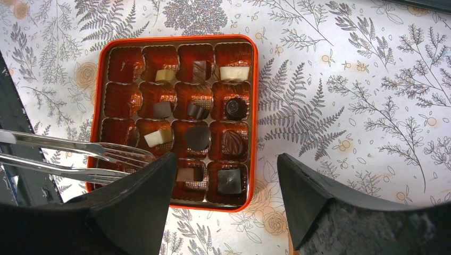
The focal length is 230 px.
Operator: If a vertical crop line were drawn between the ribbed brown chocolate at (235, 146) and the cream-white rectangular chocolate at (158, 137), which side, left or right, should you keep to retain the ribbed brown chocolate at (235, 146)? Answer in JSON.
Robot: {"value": "right"}
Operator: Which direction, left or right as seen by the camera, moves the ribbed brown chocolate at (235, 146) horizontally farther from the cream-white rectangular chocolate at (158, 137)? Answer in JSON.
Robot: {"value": "right"}
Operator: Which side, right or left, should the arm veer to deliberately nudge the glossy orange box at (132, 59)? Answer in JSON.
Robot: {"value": "left"}
